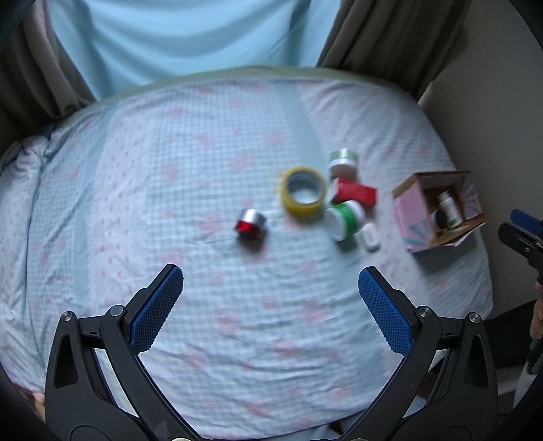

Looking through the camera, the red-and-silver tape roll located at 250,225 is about 15.7 inches away.
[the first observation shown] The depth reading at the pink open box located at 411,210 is 17.4 inches.
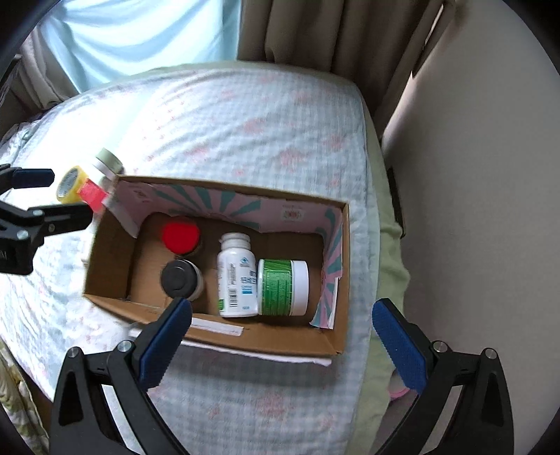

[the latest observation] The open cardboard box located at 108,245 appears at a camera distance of 9.7 inches.
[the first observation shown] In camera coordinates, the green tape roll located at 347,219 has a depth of 16.0 inches.
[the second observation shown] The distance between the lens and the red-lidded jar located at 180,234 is 11.6 inches.
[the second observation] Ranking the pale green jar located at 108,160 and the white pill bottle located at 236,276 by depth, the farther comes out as the pale green jar.
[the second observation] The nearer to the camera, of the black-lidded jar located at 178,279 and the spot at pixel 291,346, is the spot at pixel 291,346.
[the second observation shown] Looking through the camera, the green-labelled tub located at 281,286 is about 9.8 inches away.
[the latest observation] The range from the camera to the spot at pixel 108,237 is 9.7 inches.
